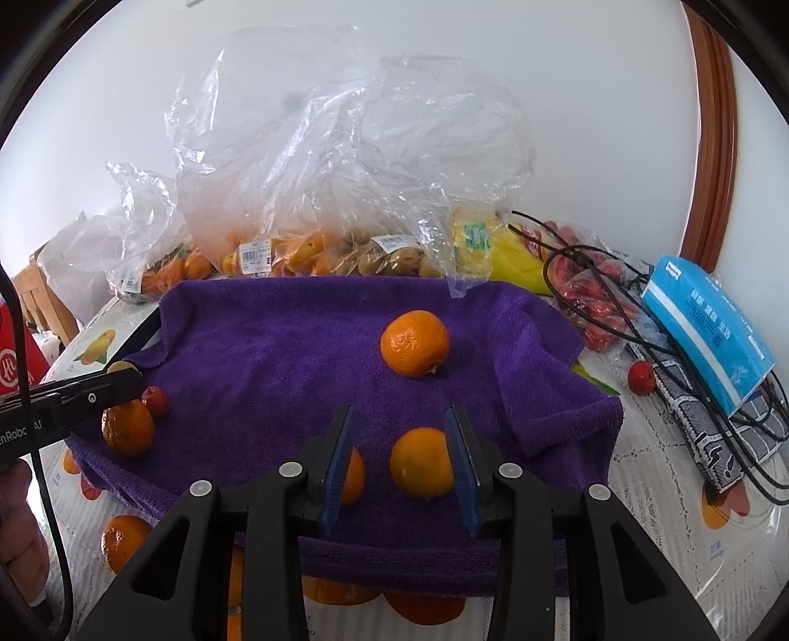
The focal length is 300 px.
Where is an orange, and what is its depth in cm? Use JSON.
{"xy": [414, 343], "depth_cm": 18.2}
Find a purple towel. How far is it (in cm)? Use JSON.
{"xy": [256, 364], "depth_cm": 21.0}
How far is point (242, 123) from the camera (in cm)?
17.1
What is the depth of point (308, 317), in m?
0.255
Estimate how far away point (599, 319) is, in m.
0.217
